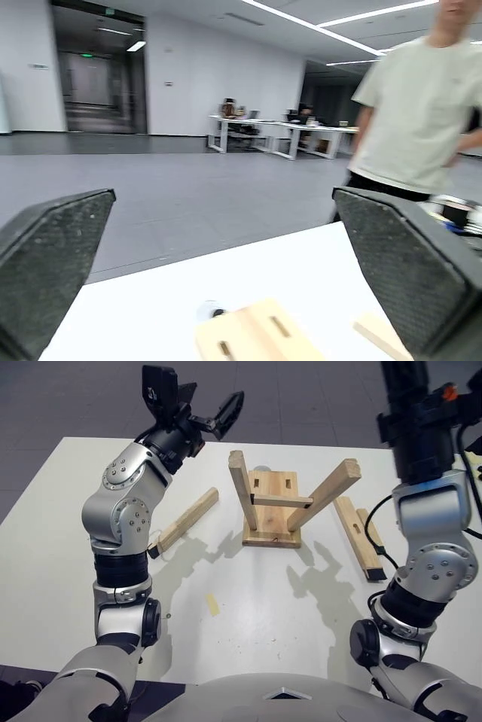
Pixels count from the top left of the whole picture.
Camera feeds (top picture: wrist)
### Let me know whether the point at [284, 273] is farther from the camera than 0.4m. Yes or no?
yes

